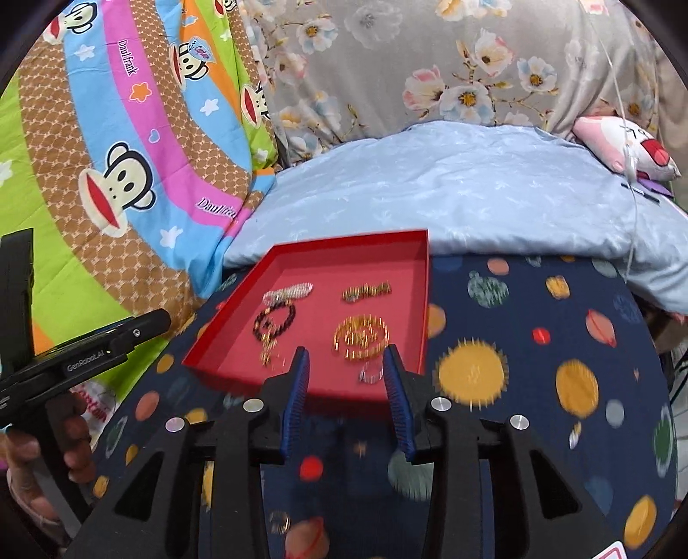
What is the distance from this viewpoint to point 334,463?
17.8 centimetres

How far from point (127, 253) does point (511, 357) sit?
0.609 meters

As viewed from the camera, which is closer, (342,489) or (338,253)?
(342,489)

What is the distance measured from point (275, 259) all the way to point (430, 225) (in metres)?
0.245

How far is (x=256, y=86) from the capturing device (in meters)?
0.756

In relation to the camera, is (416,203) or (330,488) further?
(416,203)

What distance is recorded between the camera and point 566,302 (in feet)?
0.757

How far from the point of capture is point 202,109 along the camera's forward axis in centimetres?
59.0

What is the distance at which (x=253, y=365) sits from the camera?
286mm

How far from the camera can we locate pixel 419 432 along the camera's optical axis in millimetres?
68

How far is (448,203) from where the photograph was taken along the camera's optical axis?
1.355ft

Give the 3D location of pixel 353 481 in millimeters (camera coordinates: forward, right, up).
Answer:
(163, 6, -145)

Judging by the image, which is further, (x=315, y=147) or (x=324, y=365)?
(x=315, y=147)

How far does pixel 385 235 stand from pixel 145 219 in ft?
1.614

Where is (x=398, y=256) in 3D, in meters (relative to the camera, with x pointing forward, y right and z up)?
(0.364, 0.073, 0.046)

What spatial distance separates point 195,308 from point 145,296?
103 mm

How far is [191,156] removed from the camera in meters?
0.572
